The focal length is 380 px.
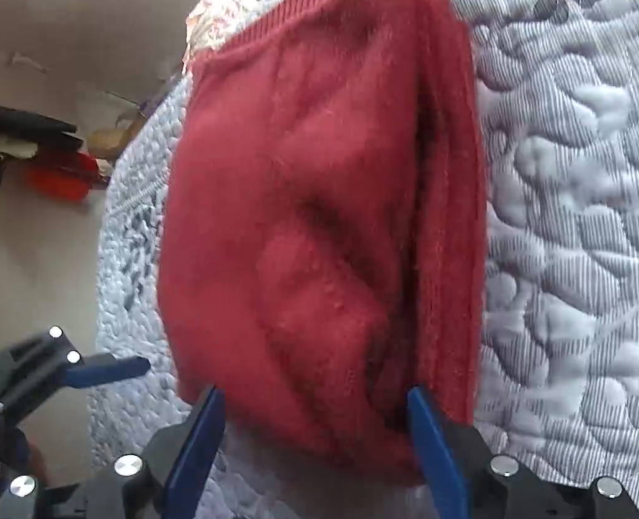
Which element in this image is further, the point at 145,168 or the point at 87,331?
the point at 87,331

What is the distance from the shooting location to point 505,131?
0.433 ft

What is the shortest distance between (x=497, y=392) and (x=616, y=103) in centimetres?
11.4

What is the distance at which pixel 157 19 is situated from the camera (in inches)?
69.06

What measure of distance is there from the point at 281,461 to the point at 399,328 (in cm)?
12.8

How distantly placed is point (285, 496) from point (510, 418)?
146 mm

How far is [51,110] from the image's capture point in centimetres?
189.6

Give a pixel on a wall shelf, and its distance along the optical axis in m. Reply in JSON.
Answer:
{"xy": [23, 146], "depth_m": 1.501}

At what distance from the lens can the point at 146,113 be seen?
2.338 meters

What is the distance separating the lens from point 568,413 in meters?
0.101

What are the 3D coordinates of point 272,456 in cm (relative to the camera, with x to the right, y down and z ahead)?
(-2.8, 11.8, 20.8)

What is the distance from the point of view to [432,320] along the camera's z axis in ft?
0.413

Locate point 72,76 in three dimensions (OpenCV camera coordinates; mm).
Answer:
(-1670, -1312, 2000)

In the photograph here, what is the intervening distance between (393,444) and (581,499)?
7.7cm

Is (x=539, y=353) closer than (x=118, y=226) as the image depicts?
Yes

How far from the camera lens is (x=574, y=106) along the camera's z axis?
0.344 ft

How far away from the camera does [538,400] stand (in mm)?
112

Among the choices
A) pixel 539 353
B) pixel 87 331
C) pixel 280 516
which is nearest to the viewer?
pixel 539 353
